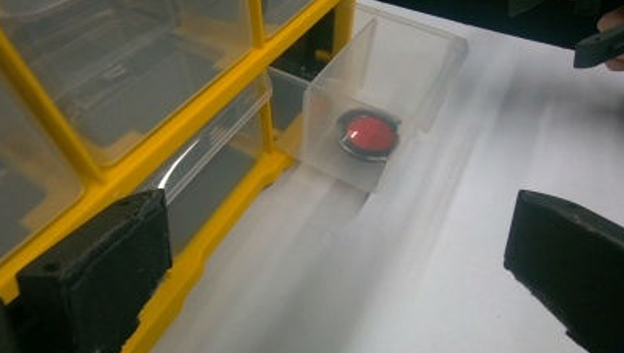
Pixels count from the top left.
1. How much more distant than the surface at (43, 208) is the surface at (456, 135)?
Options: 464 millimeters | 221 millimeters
221 millimeters
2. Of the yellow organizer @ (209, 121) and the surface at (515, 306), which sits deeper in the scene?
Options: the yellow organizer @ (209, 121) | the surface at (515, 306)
the surface at (515, 306)
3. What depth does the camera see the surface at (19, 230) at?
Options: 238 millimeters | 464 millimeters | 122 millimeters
122 millimeters
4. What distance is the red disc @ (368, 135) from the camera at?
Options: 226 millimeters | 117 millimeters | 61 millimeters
226 millimeters
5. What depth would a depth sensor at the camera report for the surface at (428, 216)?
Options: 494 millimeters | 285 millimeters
285 millimeters
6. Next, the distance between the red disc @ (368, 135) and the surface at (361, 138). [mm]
6 millimeters
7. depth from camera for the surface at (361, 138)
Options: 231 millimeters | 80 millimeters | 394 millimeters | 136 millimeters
231 millimeters
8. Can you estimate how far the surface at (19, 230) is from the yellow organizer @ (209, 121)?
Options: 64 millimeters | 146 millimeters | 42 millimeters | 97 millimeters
97 millimeters
